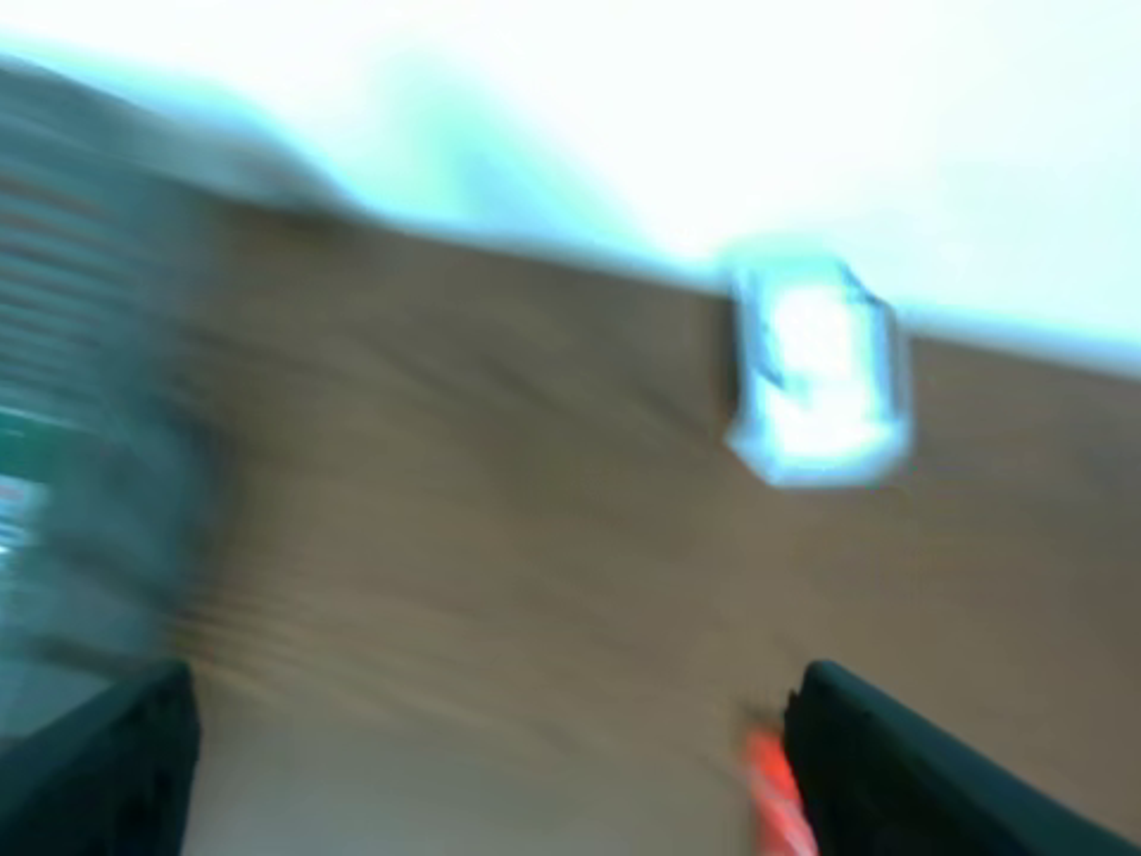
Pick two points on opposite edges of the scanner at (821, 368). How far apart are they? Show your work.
True span ≈ 16.0 cm
Edge pixels: (821, 255), (821, 486)
Apparent span = 486 - 255 = 231 px
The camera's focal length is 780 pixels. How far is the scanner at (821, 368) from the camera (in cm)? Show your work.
Depth = focal length · true span / apparent span = 780 · 16.0 / 231 = 54.0 cm
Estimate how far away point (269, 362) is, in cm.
53.5
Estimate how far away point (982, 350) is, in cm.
59.9
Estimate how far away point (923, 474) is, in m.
0.55
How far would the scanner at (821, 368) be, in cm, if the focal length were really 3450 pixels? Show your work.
Depth = focal length · true span / apparent span = 3450 · 16.0 / 231 = 239.0 cm
